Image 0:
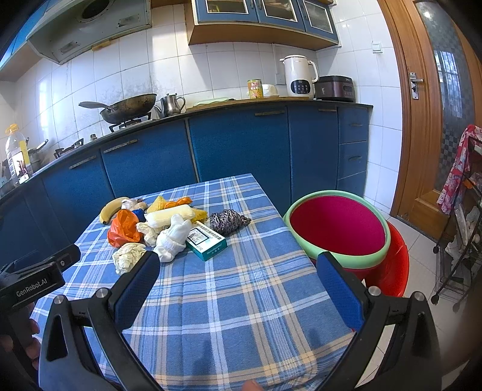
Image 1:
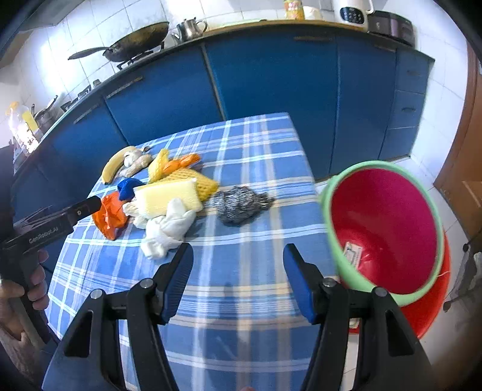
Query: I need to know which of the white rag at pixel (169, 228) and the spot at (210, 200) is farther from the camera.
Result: the spot at (210, 200)
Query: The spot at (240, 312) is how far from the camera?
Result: 16.5 cm
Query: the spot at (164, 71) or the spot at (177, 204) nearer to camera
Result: the spot at (177, 204)
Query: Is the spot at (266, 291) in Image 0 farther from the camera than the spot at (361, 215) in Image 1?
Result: no
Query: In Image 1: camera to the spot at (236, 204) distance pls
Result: 21.6 cm
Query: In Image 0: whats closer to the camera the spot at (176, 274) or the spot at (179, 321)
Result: the spot at (179, 321)
